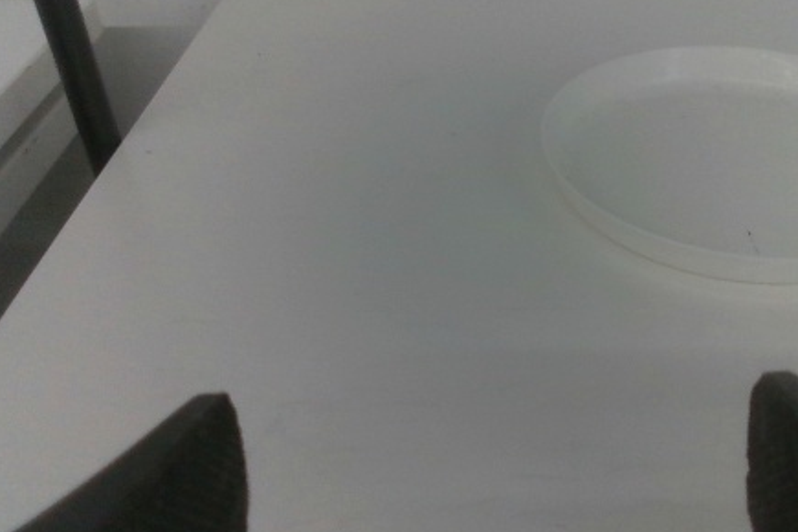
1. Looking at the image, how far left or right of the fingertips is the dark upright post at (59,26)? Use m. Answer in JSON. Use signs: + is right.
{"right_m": -0.197}
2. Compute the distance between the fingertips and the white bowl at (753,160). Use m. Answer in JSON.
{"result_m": 0.314}
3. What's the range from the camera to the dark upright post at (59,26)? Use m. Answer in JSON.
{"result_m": 0.388}
